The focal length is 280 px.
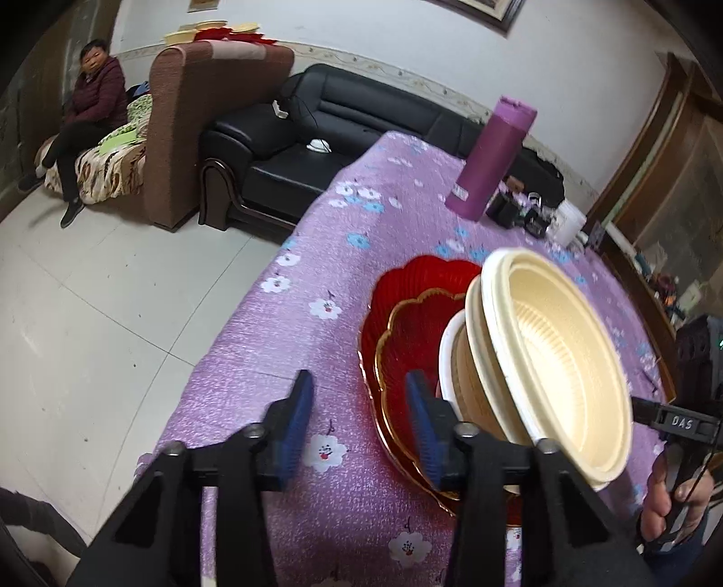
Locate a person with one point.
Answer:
[86,113]

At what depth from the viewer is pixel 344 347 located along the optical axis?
0.574 feet

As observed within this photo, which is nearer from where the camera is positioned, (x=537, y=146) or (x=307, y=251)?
(x=307, y=251)

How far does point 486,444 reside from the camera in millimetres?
67

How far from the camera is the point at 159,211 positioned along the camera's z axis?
1.037m

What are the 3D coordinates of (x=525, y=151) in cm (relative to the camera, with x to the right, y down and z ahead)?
(104.0, -96.2, 132.3)

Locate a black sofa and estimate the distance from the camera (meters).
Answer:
[316, 149], 1.268 meters

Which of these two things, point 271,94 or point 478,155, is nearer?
point 478,155

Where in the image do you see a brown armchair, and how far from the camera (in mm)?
[199, 118], 829 mm

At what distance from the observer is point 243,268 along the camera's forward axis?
114.9 centimetres

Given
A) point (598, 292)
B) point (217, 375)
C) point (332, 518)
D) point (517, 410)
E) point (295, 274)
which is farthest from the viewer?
point (598, 292)

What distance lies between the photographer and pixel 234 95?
0.928 m

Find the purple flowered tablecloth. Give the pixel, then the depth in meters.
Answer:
(289, 343), 0.165 meters

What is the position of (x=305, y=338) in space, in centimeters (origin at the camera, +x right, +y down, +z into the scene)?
(-3.4, 2.2, 17.1)

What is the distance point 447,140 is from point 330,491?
1.607m

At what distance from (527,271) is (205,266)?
1.231 m

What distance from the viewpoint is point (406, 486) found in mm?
126

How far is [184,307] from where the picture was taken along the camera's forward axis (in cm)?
93.2

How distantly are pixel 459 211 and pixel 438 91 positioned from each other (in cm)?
148.8

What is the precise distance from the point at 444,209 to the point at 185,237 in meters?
1.250

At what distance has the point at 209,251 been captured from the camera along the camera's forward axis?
114.4 centimetres
